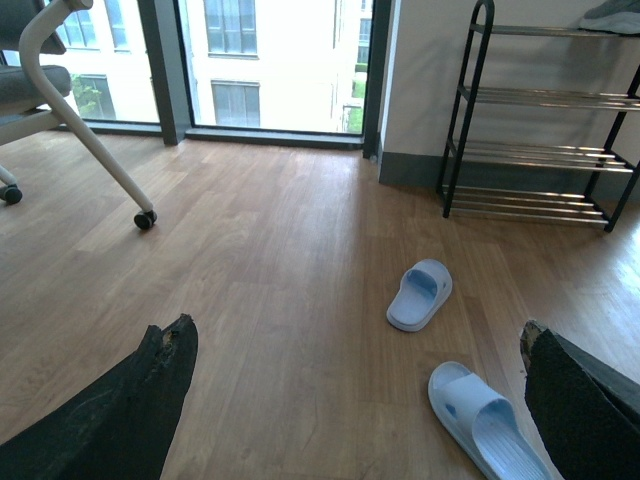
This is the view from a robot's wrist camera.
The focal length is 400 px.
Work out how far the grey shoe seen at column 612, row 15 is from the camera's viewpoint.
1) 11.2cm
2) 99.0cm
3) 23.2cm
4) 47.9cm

2)

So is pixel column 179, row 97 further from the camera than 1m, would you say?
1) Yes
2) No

1)

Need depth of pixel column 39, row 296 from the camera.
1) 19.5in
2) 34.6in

2)

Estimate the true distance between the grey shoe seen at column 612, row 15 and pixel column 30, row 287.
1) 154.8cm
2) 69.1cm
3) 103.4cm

1)

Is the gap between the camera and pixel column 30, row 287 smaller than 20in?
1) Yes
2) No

2)

